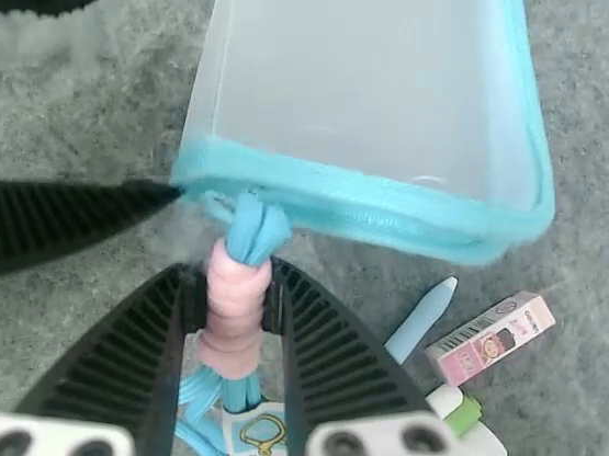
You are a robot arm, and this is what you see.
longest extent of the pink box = 0.059 m
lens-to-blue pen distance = 0.235 m
